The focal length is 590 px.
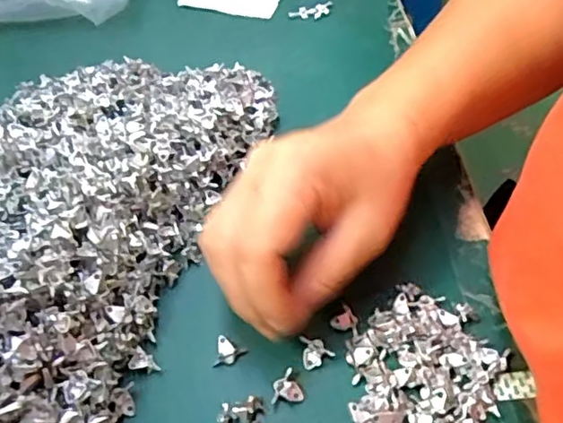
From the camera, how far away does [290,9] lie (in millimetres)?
451

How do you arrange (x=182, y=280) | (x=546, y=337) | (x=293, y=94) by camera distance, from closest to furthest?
(x=546, y=337)
(x=182, y=280)
(x=293, y=94)

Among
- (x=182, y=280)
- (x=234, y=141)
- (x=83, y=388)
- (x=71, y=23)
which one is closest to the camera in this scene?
(x=83, y=388)

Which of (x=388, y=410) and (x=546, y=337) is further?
(x=388, y=410)

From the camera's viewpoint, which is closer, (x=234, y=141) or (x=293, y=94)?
(x=234, y=141)

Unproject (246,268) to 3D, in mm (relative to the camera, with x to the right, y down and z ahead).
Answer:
(-15, 23, 242)

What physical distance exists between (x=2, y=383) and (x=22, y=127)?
6.30 inches

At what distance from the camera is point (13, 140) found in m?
0.330

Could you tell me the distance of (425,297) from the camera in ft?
0.981

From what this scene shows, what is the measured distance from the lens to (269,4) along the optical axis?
1.513 feet

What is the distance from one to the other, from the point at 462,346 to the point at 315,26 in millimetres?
267

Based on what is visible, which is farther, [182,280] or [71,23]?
[71,23]

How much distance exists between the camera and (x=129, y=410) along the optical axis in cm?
27.8

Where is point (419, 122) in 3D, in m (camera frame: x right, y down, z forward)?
(0.066, -0.043, 0.281)

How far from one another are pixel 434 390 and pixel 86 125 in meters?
0.243

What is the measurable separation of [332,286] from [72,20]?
325mm

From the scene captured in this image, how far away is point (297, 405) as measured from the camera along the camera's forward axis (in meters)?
0.276

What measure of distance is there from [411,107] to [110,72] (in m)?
0.220

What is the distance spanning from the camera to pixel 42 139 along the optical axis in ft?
1.091

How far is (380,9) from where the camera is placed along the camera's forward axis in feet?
1.467

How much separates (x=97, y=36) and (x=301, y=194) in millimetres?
287

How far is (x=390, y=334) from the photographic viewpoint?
289mm

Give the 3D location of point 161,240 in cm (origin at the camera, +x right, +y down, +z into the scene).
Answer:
(-6.6, 1.6, 32.2)
